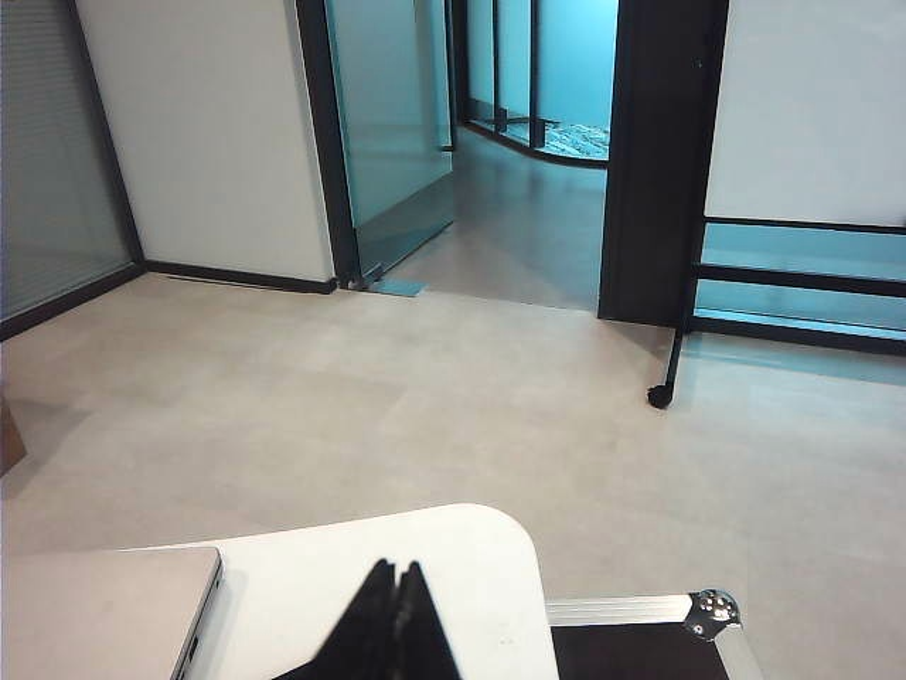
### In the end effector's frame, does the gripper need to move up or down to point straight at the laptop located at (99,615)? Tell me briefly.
You'd move down.

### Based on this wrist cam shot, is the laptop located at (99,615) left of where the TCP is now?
Yes.

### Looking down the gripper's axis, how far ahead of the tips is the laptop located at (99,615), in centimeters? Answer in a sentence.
The forward distance from the fingertips along the gripper's pointing direction to the laptop located at (99,615) is 16.0 cm.

